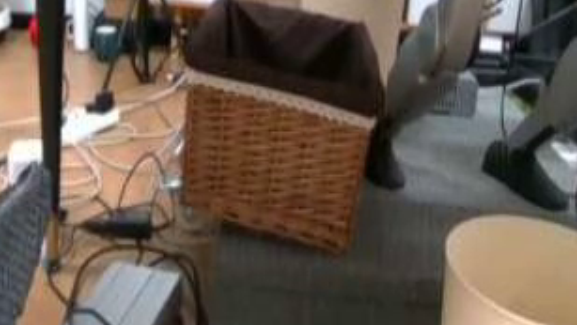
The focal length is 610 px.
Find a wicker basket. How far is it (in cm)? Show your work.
Position in the image: (273, 158)
Edges: (187, 143), (359, 184)
Size in the image = sqrt((359 - 187)^2 + (184 - 143)^2) = 177 px
Actual size: about 28.5 cm
Depth = focal length * actual size / size in the image = 610 * 28.5 / 177 = 98.2 cm
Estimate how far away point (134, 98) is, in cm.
204.2
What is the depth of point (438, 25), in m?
1.031
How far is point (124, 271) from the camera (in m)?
1.071
